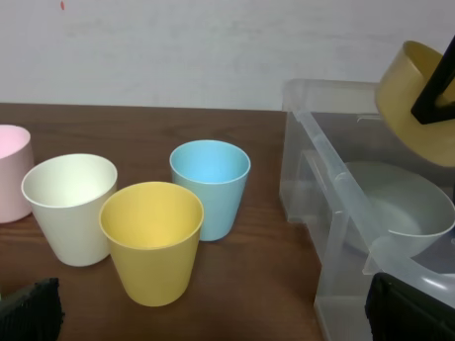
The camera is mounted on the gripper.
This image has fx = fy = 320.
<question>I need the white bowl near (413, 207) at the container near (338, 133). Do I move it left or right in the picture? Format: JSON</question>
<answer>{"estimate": "left"}</answer>
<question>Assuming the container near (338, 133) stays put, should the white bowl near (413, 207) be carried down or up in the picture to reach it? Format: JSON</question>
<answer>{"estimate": "up"}</answer>
